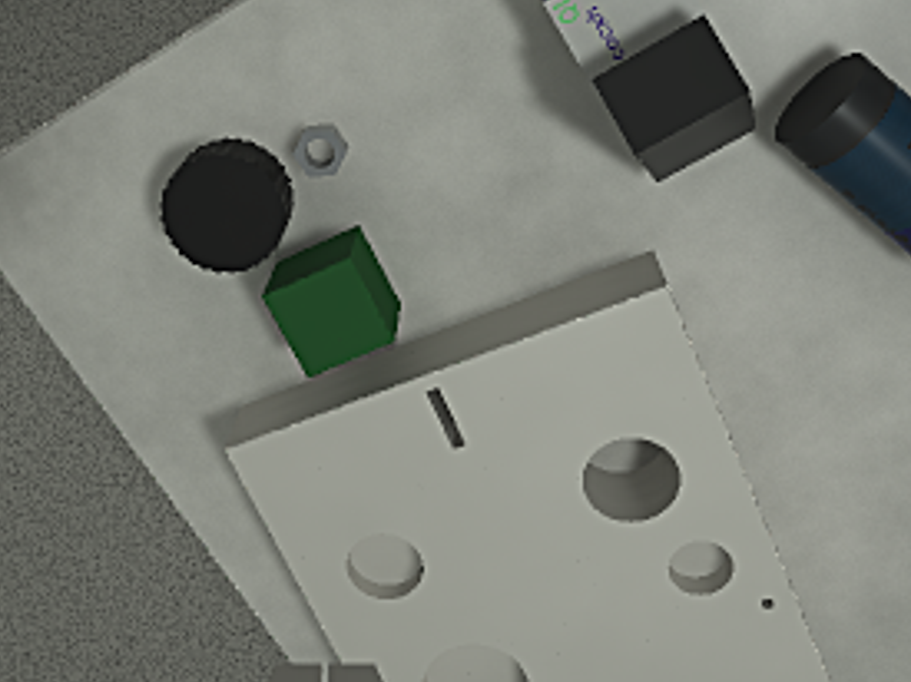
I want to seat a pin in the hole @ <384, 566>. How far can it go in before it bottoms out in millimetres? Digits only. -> 10
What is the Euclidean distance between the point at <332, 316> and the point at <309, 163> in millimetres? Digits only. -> 63
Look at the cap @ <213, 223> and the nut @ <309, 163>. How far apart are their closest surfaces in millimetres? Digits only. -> 9
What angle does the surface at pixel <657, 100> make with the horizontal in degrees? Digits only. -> 29
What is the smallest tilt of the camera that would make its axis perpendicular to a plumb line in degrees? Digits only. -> 65
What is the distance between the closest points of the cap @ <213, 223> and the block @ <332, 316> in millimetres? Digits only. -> 8
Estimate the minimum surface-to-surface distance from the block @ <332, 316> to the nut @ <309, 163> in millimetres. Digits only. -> 26
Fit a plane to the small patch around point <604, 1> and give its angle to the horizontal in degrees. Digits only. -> 0
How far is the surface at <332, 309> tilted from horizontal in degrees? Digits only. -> 0
